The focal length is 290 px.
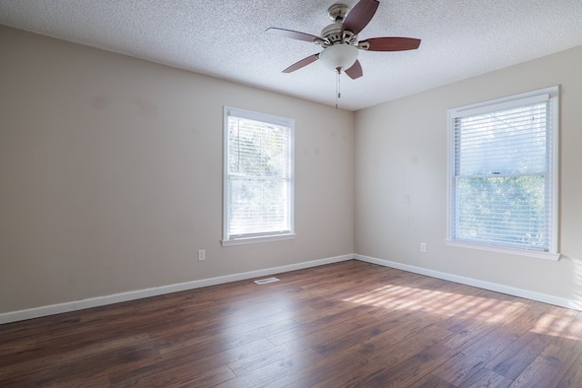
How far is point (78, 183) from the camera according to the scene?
2936 millimetres

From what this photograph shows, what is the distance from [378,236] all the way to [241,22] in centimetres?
367

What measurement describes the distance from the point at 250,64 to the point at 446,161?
110 inches

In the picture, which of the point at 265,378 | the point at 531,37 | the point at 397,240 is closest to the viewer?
the point at 265,378

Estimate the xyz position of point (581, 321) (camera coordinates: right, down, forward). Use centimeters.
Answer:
(263, 116, 260)

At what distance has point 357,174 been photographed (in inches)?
205

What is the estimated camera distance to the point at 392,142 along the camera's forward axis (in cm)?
462

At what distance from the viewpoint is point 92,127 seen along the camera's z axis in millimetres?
3005

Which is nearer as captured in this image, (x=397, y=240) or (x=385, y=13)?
(x=385, y=13)

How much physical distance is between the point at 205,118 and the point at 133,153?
3.06 feet

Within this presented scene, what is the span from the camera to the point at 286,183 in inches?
174

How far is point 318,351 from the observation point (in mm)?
2146

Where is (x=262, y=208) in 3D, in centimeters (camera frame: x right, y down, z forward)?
(-40, 20, 420)

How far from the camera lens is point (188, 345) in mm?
2252

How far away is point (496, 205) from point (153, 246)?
4.02 meters

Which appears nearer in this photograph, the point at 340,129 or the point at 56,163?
the point at 56,163

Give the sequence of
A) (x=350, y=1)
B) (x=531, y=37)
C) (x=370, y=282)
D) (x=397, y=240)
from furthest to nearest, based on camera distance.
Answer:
(x=397, y=240)
(x=370, y=282)
(x=531, y=37)
(x=350, y=1)

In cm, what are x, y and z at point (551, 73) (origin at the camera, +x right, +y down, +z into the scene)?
(274, -126, 304)

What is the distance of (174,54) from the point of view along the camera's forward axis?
10.4 feet

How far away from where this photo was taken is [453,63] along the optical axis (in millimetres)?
3302

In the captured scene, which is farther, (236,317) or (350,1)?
(236,317)

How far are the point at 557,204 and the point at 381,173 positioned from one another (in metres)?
2.26

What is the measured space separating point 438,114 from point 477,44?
121 centimetres
